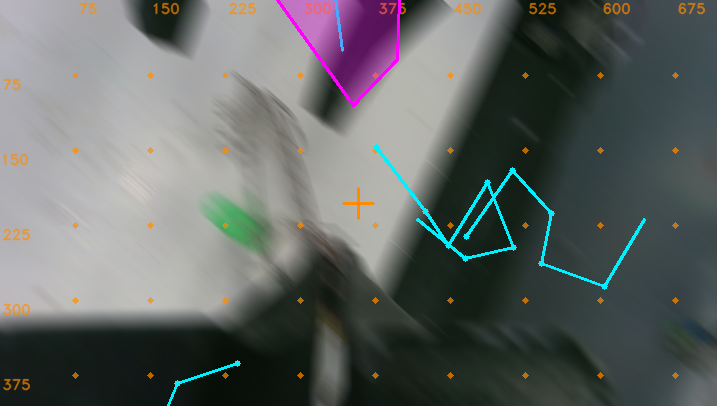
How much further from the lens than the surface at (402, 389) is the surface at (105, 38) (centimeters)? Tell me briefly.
by 25.4 cm
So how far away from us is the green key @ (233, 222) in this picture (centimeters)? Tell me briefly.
Looks like 31.8 cm.
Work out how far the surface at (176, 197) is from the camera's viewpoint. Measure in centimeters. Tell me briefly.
That's 30.3 cm.
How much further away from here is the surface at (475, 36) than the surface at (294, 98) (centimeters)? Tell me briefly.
Something like 7.4 cm.
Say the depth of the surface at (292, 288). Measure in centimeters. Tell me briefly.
Estimated at 9.7 cm.
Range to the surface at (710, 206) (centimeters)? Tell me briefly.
It's 57.5 cm away.
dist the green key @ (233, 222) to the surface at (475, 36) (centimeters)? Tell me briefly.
Around 30.7 cm, point to point.
